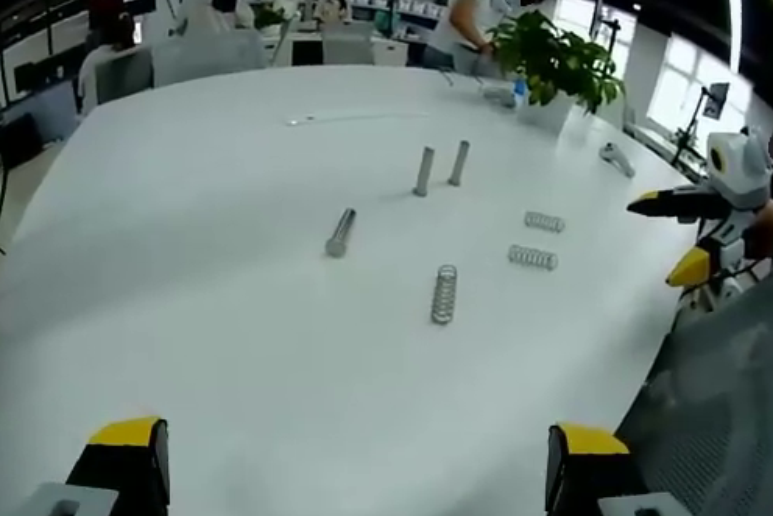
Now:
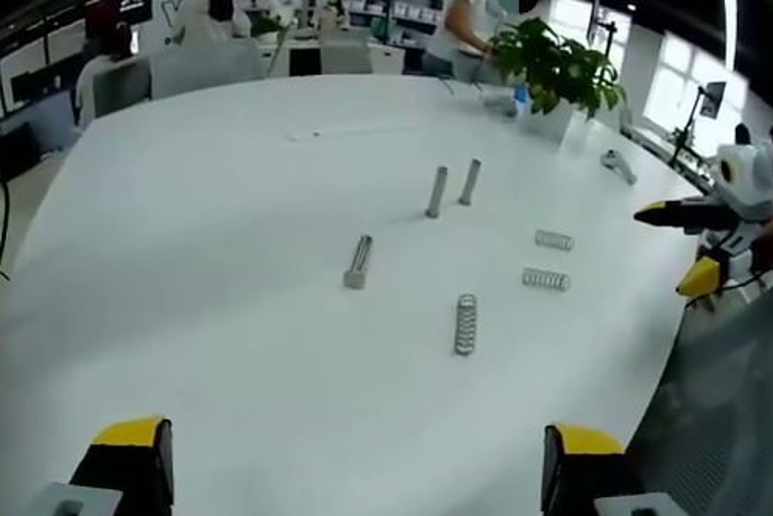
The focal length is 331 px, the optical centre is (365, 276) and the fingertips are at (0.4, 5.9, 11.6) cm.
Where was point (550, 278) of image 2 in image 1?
[538, 256]
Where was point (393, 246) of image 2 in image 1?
[378, 220]
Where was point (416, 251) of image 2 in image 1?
[402, 227]
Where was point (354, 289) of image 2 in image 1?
[335, 257]
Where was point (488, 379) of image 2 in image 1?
[466, 350]
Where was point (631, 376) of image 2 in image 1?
[623, 361]
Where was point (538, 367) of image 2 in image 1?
[520, 341]
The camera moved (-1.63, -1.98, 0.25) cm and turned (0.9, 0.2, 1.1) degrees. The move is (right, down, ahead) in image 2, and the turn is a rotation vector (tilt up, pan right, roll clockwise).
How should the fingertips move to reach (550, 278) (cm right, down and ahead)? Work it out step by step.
Same point in image 1: (538, 256)
Lens distortion: too large to triangulate
Estimated depth ~ 29.7 cm
Right of the camera ~ 18.7 cm
Down from the camera ~ 0.2 cm
From the fingertips = (right, down, depth) - fingertips = (18.7, 0.2, 29.7) - (0.4, 5.9, 11.6) = (18.3, -5.7, 18.1) cm
Would closing now pinch that exact spot? no
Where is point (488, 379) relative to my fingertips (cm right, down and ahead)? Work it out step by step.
Same point in image 1: (466, 350)
Lens distortion: too large to triangulate
Estimated depth ~ 21.8 cm
Right of the camera ~ 8.8 cm
Down from the camera ~ 7.4 cm
From the fingertips = (right, down, depth) - fingertips = (8.8, 7.4, 21.8) - (0.4, 5.9, 11.6) = (8.4, 1.5, 10.2) cm
Would closing now pinch that exact spot? no
